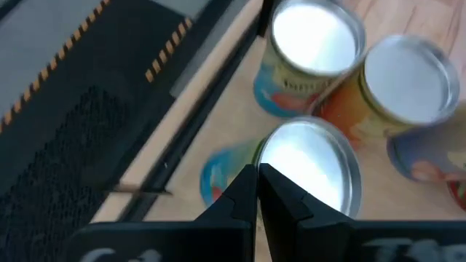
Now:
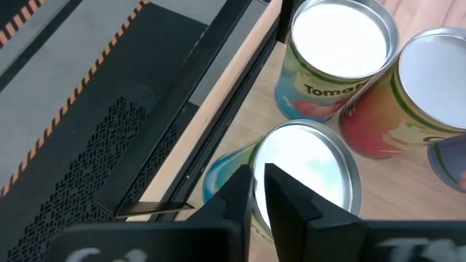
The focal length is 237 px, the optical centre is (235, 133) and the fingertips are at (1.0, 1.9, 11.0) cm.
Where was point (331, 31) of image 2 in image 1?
[308, 30]
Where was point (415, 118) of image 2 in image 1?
[376, 113]
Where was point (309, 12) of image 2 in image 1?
[289, 11]
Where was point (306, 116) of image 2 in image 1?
[283, 109]
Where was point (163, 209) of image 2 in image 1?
[143, 191]
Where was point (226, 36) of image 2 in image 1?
[210, 29]
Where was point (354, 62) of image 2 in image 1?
[327, 58]
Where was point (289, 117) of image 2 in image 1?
[266, 109]
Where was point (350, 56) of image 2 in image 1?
[323, 54]
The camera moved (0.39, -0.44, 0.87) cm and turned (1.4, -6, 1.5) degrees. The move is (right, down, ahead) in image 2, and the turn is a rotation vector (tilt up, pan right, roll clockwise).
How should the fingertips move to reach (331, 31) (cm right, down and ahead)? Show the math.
Match in image 1: (308, 30)
Lens distortion: small
Without the rotation = (308, 30) rotated by (-1.4, 6, -1.5) degrees = (332, 31)
Disparity in x = 332 - 331 = 1 px, too small to triangulate
Estimated depth ≈ 15.0 cm
Right of the camera = (x - centre x) × depth / focal length = (331 - 235) × 15.0 / 237 = 6.1 cm
Down from the camera = (y - centre y) × depth / focal length = (31 - 133) × 15.0 / 237 = -6.5 cm
From the fingertips = (right, down, depth) - fingertips = (6.1, -6.5, 15.0) - (1.0, 1.9, 11.0) = (5.1, -8.4, 4.0) cm
Between the fingers? no
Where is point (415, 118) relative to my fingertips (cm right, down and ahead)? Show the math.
Match in image 1: (376, 113)
Lens distortion: small
Without the rotation = (376, 113) rotated by (-1.4, 6, -1.5) degrees = (411, 113)
Disparity in y = 113 - 118 = -5 px, too small to triangulate
Estimated depth ≈ 14.0 cm
Right of the camera ≈ 10.8 cm
Down from the camera ≈ -0.9 cm
From the fingertips = (right, down, depth) - fingertips = (10.8, -0.9, 14.0) - (1.0, 1.9, 11.0) = (9.8, -2.8, 3.0) cm
Between the fingers? no
